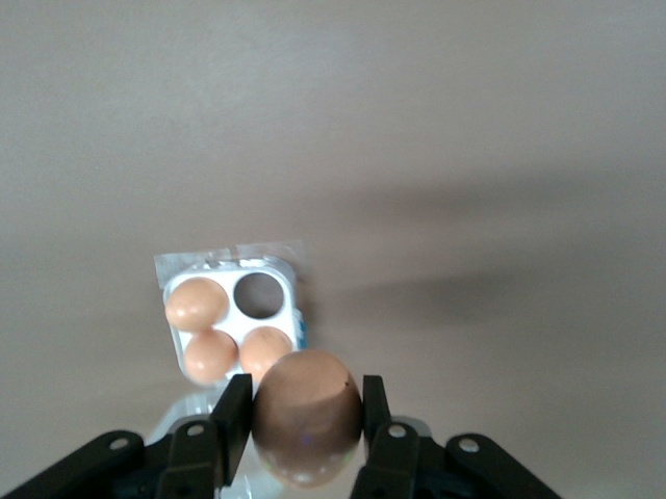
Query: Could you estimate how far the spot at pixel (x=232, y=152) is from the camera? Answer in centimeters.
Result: 31.5
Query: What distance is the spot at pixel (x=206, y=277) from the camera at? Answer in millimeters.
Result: 317
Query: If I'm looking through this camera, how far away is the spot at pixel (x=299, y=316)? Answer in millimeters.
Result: 325
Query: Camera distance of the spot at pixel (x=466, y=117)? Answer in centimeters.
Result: 29.8
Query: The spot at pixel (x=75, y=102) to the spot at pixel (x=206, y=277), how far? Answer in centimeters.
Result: 17.1
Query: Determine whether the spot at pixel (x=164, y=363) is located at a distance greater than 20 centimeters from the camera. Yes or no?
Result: Yes.
